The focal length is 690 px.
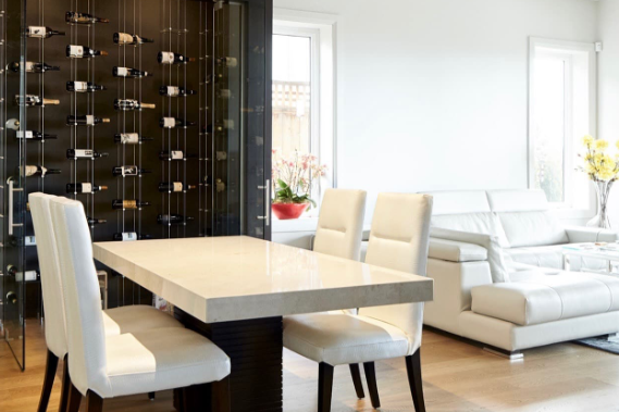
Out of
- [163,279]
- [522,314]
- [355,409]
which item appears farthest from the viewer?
[522,314]

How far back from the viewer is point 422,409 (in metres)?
2.86

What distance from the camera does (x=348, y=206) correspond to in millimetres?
3361

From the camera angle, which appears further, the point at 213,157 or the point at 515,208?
the point at 515,208

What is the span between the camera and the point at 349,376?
3653mm

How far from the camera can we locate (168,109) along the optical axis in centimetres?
498

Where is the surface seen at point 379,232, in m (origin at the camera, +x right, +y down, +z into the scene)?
(0.31, 0.12, 3.15)

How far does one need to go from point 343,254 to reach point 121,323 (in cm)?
111

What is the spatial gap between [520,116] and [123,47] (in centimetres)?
416

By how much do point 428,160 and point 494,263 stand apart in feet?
7.55

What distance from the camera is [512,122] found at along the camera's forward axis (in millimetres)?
7068

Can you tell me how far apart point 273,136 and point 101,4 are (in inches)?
72.1

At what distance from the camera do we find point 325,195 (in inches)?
142

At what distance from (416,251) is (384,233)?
0.27 m

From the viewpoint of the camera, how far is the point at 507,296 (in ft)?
13.4

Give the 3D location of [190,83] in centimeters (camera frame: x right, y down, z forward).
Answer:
(-85, -89, 485)

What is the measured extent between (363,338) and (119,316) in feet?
3.35

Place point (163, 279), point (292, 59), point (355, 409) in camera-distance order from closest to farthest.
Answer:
point (163, 279), point (355, 409), point (292, 59)

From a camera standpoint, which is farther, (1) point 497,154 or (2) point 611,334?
(1) point 497,154

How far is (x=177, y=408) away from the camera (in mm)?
2943

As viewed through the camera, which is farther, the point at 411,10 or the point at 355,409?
the point at 411,10

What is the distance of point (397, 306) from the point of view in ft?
9.73

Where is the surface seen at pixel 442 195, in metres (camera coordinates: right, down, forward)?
(1.15, -0.10, 6.12)
